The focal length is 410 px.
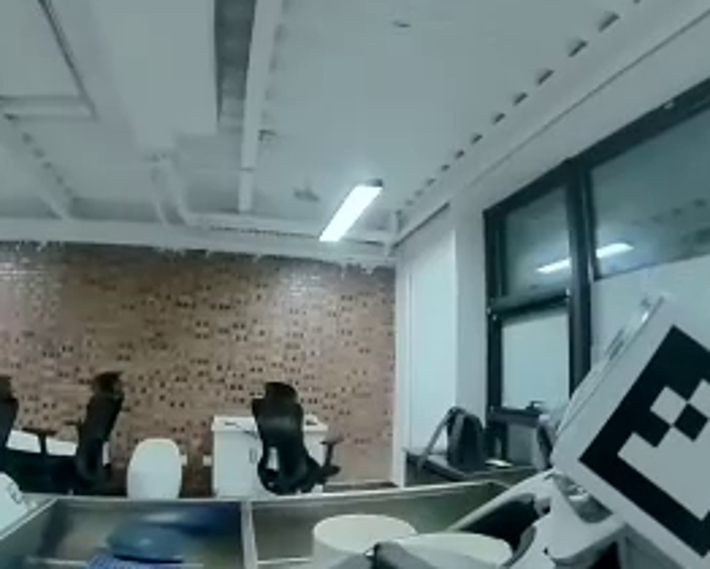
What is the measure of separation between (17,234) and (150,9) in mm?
3318

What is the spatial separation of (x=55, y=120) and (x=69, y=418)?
8.536ft

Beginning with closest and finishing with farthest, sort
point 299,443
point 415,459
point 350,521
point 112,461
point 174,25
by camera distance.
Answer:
1. point 350,521
2. point 174,25
3. point 415,459
4. point 299,443
5. point 112,461

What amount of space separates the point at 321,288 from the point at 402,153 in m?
1.76

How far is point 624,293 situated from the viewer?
2.19 m

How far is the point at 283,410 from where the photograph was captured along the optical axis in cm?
287.4

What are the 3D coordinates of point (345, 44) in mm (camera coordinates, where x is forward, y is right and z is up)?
(2142, -58, 1313)

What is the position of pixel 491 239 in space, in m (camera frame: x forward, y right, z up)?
(3.482, 1.180, 0.408)

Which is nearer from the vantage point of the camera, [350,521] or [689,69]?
[350,521]

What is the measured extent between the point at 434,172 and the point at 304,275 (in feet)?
5.71

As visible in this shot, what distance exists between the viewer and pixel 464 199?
11.275ft

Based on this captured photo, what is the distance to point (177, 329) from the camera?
3851 millimetres

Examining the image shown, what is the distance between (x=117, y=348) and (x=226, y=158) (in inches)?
81.03

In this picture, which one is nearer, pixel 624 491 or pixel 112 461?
pixel 624 491

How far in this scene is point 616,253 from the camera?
230.0 centimetres

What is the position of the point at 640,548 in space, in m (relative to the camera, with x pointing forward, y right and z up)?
(0.101, 0.097, -0.085)

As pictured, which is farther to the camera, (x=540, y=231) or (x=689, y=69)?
(x=540, y=231)

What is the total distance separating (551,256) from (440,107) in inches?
51.96

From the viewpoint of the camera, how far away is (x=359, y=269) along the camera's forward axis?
459.1 cm

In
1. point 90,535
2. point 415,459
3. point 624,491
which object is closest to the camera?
point 624,491

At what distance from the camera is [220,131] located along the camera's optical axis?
9.447 ft

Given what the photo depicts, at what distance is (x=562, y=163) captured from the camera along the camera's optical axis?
274.2 centimetres

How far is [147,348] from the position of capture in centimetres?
371.9
